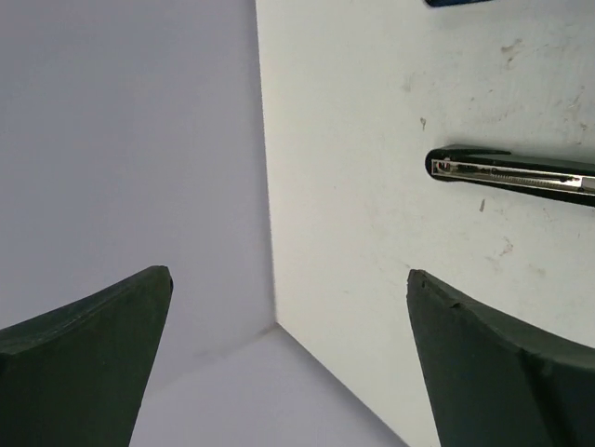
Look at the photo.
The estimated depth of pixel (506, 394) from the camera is 75 mm.
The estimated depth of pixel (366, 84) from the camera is 414 mm.
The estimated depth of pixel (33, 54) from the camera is 402 mm.
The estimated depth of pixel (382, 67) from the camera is 391 mm.
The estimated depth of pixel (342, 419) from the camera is 625 mm.
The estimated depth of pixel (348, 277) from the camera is 554 mm.
